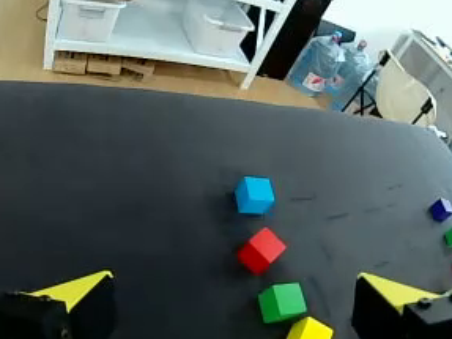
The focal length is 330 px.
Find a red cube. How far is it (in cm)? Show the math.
Position in the image: (262, 248)
Edge pixels: (246, 266), (276, 236)
Apparent size = √((276 - 246)² + (266 - 236)²) = 42 px
Physical size ≈ 4.1 cm
Distance from the camera = focal length × physical size / apparent size = 330 × 4.1 / 42 = 32.2 cm
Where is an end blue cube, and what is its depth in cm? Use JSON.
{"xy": [441, 208], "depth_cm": 51.3}
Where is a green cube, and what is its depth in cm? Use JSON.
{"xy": [284, 303], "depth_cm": 27.1}
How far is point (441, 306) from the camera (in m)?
0.067
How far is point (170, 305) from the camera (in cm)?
26.0
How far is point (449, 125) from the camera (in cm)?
257.2
